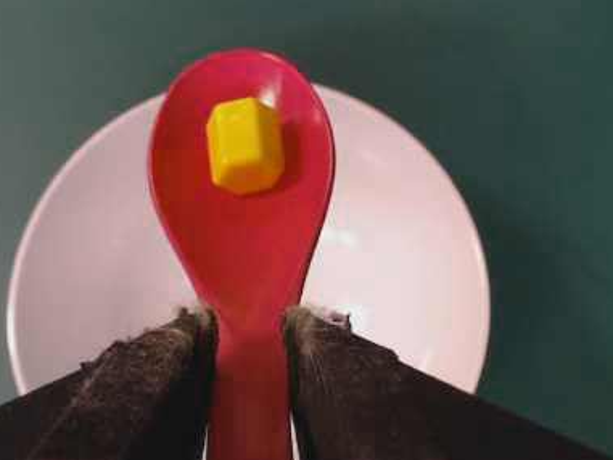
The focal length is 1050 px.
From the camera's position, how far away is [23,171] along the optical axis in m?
0.424

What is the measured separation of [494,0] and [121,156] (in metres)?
0.177

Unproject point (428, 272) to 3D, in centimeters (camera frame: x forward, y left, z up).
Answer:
(36.4, -4.2, -1.5)

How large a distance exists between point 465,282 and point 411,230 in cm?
3.5

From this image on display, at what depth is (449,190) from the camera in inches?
13.50

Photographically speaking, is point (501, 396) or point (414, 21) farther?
point (414, 21)

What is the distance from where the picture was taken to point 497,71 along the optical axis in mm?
428

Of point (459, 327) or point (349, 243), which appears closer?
point (459, 327)

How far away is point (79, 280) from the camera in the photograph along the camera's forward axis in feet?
1.172

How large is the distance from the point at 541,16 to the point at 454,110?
5.4 centimetres

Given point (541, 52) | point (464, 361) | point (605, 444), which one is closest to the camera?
point (464, 361)

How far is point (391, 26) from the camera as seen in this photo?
1.431 ft

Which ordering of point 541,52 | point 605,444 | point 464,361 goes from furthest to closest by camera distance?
point 541,52, point 605,444, point 464,361

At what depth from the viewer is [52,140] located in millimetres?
427

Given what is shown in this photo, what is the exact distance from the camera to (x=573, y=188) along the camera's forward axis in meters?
0.411

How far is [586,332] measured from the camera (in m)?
0.393

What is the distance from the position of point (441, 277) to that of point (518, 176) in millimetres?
77

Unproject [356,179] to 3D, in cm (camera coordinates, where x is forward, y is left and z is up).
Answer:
(37.7, -1.8, 1.8)

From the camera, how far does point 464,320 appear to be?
0.339m

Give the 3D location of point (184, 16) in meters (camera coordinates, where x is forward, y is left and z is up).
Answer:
(0.442, 0.051, 0.089)

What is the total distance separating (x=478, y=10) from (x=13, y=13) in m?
0.195

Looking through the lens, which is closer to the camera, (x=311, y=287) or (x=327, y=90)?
(x=327, y=90)

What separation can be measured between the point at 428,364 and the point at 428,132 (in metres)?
0.108
